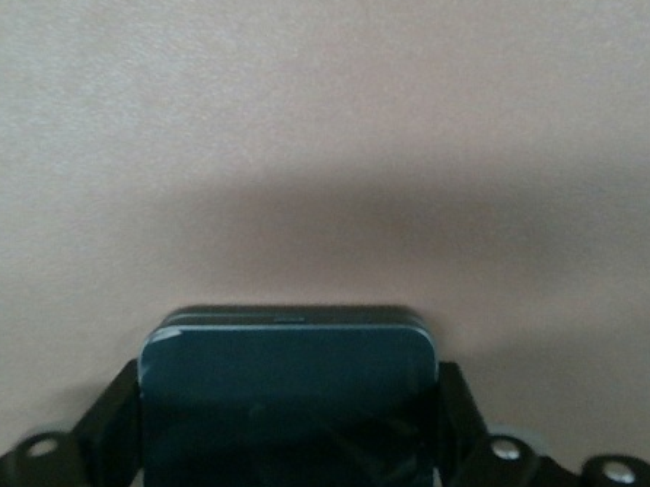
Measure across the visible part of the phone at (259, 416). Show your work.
Real span ≈ 7.0 cm
Edge pixels: (143, 416), (433, 416)
Apparent span = 433 − 143 = 290 px
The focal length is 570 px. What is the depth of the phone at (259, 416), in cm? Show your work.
Distance from the camera = focal length × real span / apparent span = 570 × 7.0 / 290 = 13.8 cm
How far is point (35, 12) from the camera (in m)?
0.14
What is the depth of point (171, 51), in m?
0.15
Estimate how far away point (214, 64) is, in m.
0.15
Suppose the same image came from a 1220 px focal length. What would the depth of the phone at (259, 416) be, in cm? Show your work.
Distance from the camera = focal length × real span / apparent span = 1220 × 7.0 / 290 = 29.4 cm
